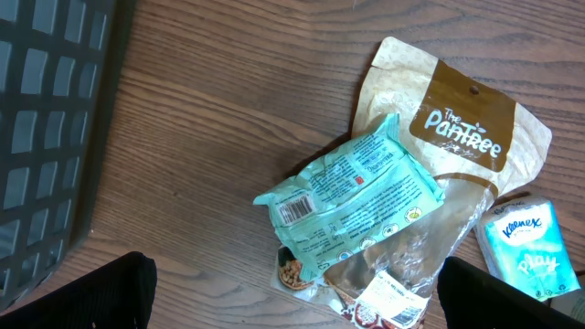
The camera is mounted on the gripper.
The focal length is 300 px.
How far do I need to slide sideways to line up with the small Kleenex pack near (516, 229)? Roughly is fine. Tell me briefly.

My estimate is 169 millimetres right.

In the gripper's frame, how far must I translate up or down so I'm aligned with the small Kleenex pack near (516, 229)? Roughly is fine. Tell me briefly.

Go 68 millimetres down.

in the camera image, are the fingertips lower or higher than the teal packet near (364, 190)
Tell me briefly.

The fingertips are lower in the camera image.

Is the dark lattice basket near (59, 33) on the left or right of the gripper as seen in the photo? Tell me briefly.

The dark lattice basket? left.

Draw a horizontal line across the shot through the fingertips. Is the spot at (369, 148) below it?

No.

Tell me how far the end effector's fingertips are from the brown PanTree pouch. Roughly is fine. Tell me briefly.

Something like 177 millimetres.

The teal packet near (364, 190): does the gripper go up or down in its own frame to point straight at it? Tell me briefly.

You'd move down.

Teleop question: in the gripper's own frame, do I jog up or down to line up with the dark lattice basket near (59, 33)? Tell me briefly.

It's up.

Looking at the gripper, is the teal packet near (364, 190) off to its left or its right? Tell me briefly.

I'm going with right.

